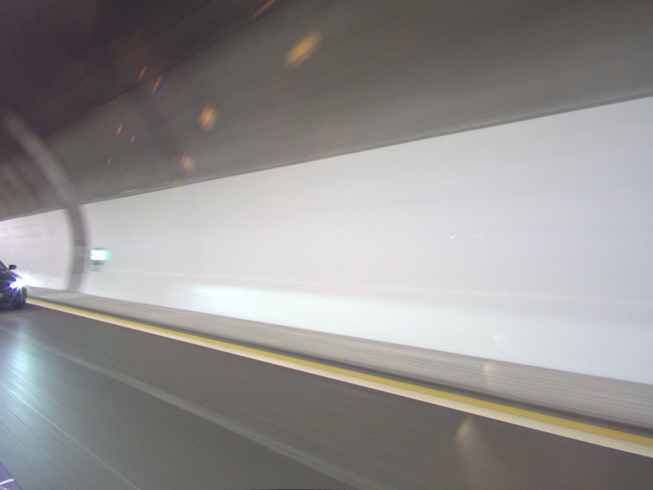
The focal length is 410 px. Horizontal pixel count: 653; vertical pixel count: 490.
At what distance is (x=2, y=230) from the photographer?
19501 mm

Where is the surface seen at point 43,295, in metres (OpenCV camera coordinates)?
(-10.05, 1.73, 13.41)

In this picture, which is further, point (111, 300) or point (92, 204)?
point (92, 204)

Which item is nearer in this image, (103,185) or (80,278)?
(103,185)

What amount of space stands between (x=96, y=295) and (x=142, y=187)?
4.41 metres

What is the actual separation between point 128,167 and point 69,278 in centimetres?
652

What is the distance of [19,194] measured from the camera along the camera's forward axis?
16142mm

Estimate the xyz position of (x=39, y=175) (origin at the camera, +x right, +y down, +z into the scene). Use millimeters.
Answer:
(-10674, -2455, 14023)

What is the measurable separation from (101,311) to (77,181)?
5.32m

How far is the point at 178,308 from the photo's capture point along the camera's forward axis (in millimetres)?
9775

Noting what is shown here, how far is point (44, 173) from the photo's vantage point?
13739 mm

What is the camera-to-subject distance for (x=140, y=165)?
33.9ft

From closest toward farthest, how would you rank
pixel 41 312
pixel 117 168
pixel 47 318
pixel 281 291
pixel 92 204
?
pixel 281 291 < pixel 47 318 < pixel 41 312 < pixel 117 168 < pixel 92 204

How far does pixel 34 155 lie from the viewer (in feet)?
44.1

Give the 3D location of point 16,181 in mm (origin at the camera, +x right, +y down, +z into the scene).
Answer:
(-12637, -2503, 15313)

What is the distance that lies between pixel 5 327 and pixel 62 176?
7.00 meters

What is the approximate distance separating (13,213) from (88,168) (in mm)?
9285

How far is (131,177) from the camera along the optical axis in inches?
425

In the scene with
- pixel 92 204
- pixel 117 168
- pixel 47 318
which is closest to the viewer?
pixel 47 318

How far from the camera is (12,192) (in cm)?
1656

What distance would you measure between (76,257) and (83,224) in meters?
1.40

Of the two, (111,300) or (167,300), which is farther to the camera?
(111,300)

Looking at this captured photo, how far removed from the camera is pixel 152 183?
1035cm
